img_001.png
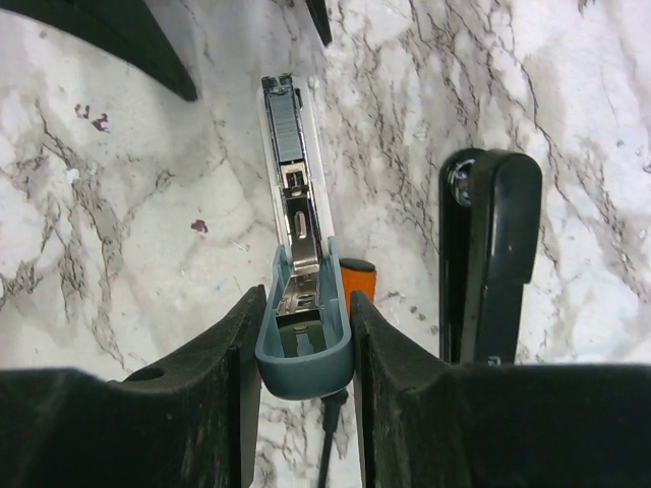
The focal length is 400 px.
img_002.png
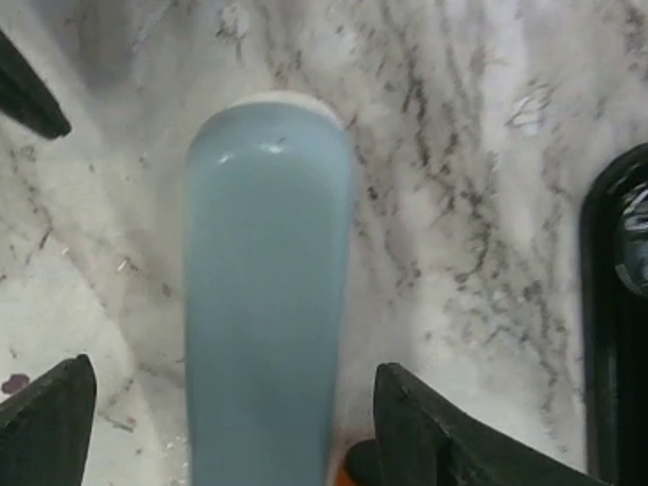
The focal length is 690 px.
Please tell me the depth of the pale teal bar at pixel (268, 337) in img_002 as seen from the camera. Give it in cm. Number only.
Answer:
12.0
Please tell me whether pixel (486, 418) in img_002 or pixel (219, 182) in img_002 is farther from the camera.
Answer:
pixel (486, 418) in img_002
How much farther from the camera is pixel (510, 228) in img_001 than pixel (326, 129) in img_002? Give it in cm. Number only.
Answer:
7.5
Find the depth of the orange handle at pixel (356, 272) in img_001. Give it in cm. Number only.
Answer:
21.4
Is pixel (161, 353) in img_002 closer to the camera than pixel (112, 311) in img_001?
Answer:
Yes.
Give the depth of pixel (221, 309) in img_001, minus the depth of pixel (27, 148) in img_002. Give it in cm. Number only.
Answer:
8.0
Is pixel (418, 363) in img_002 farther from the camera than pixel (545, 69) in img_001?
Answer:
No.
